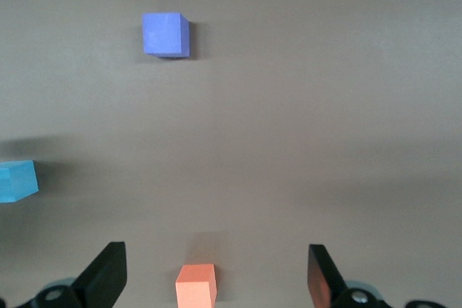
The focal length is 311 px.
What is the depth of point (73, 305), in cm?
10.4
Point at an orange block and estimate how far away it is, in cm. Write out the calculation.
Location: (196, 287)
Edge pixels: (176, 290), (216, 287)
Apparent size = √((216 − 176)² + (290 − 287)²) = 40 px
Actual size ≈ 7.2 cm
Distance = focal length × actual size / apparent size = 311 × 7.2 / 40 = 56.0 cm
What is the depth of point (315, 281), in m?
0.13
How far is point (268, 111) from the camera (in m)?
0.54
